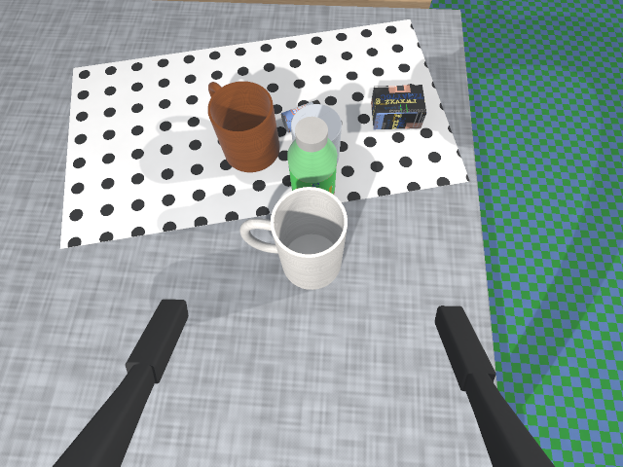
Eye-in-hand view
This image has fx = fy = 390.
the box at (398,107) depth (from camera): 48 cm
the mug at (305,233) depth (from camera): 45 cm
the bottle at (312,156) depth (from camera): 37 cm
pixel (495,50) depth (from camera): 143 cm
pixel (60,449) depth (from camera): 38 cm
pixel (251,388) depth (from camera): 40 cm
